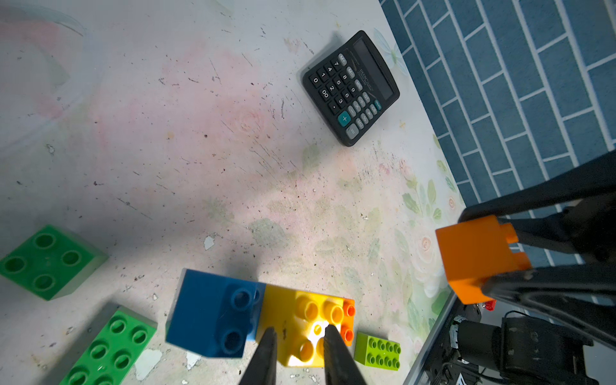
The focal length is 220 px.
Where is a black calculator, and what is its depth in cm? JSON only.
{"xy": [349, 84], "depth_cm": 33.3}
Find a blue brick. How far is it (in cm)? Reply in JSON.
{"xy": [544, 127], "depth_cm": 41.9}
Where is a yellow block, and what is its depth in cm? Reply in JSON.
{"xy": [298, 312], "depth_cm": 9.8}
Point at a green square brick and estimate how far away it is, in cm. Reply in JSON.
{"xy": [377, 353], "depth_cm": 27.2}
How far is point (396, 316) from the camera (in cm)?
32.9
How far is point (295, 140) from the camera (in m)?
0.29
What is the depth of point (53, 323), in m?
0.15
